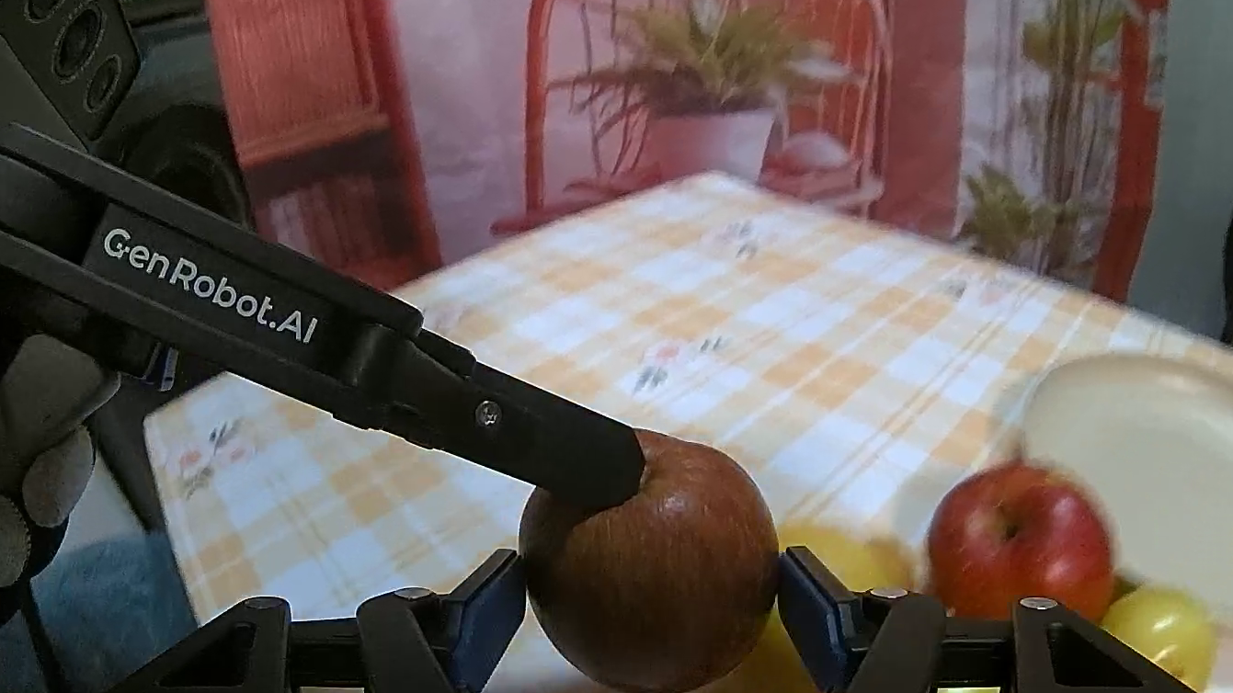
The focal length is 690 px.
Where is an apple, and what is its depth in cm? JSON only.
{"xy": [655, 592], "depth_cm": 12.5}
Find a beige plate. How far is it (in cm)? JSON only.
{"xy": [1222, 501], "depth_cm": 23.9}
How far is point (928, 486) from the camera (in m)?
0.283
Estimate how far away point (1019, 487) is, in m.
0.193
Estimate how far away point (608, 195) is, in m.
0.744
